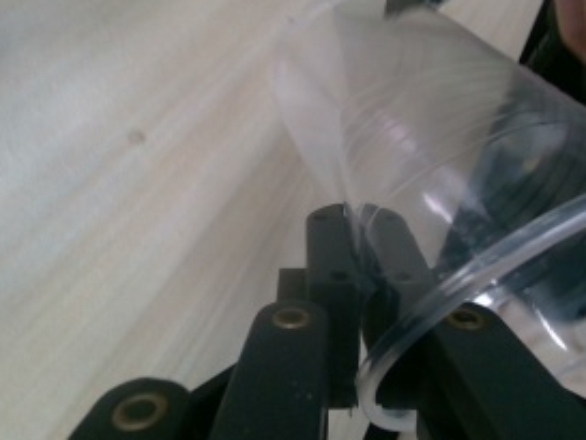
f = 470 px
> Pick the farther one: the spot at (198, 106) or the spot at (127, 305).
The spot at (198, 106)
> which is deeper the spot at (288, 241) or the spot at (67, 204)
The spot at (288, 241)
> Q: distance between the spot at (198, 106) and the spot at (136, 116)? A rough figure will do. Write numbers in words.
Three centimetres
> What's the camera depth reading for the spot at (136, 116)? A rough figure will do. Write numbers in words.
Eighteen centimetres
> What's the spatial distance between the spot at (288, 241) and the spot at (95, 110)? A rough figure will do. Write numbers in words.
Nine centimetres
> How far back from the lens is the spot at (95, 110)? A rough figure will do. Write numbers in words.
Seventeen centimetres
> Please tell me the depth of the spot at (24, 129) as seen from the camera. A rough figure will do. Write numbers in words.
Sixteen centimetres
